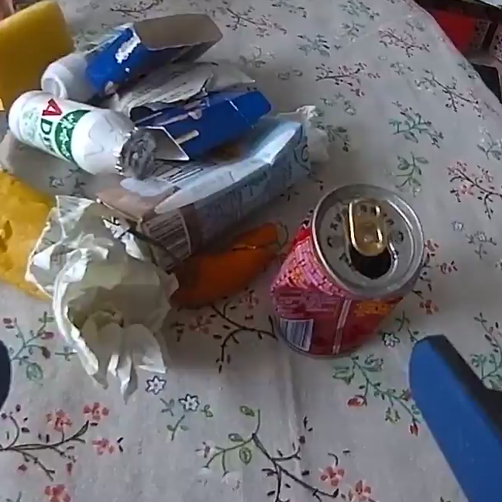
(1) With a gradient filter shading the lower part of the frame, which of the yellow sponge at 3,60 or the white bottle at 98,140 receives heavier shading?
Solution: the white bottle
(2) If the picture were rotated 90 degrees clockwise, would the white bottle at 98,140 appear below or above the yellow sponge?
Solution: below
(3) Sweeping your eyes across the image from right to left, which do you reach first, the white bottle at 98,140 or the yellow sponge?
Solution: the white bottle
